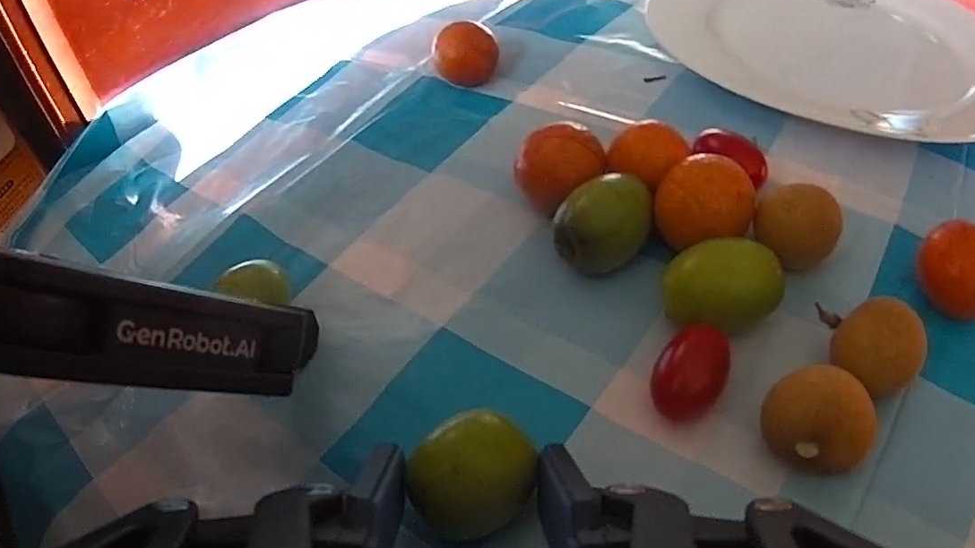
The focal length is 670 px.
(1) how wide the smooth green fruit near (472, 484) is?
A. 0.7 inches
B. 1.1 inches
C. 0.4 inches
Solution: B
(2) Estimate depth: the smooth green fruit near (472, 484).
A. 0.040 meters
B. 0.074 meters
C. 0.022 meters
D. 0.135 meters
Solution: D
